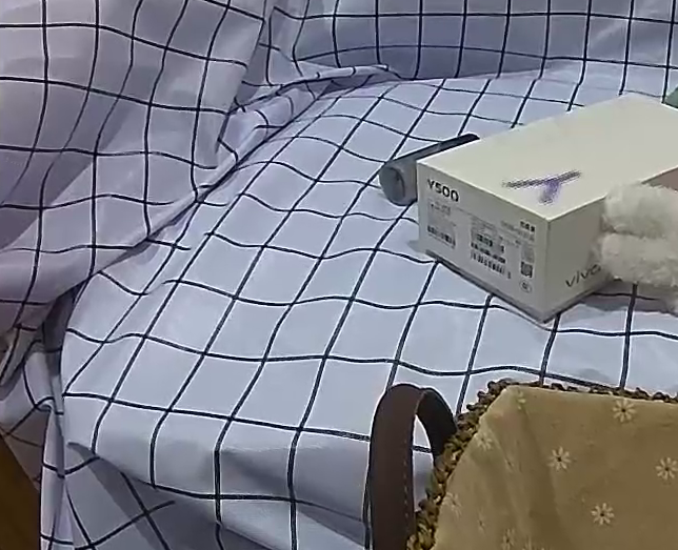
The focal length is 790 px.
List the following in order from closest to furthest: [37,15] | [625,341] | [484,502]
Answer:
[484,502], [625,341], [37,15]

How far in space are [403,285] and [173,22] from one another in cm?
26.0

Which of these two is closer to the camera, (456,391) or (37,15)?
(456,391)

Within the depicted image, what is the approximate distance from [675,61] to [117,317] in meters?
0.472

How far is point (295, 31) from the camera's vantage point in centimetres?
64.0

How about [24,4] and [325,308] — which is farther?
[24,4]

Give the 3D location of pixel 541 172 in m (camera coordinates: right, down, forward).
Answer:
(0.097, -0.052, 0.375)

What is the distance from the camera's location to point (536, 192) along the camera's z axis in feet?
1.167

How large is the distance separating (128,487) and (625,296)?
26.8cm

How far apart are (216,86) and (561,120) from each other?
0.239m

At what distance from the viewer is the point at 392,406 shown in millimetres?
232

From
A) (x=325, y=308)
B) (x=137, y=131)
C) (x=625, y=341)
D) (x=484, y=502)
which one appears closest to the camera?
(x=484, y=502)

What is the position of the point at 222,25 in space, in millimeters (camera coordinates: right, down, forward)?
(-88, -180, 542)

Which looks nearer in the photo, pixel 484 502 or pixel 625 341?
pixel 484 502

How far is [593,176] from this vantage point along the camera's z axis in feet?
1.208

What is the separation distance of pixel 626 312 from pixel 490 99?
284 millimetres

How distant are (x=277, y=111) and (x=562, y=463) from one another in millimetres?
354

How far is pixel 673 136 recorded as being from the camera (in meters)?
0.411

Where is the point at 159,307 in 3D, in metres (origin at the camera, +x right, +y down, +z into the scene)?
(-0.097, 0.015, 0.417)

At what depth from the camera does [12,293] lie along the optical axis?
0.423 m

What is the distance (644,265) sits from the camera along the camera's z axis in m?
0.341

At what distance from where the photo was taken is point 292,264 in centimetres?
43.5

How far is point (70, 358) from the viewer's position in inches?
16.29
